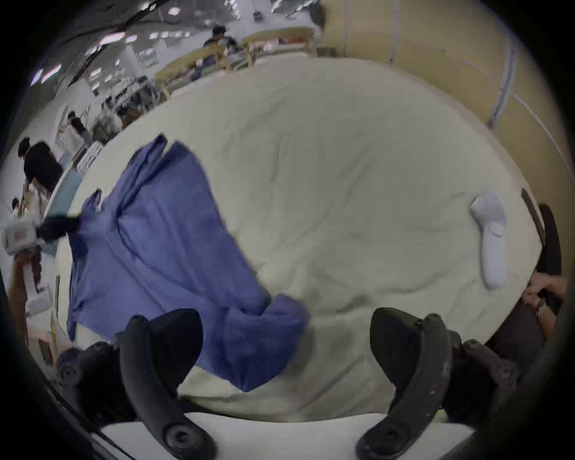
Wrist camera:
Prompt: Depth reading at the spot at (161,207)?
Response: 20.3 centimeters

Prompt: distance from camera to the spot at (328,224)?
Response: 15.1 centimeters

Prompt: How far into the scene is the spot at (347,102), counting from the camera?
Response: 24.5 centimeters

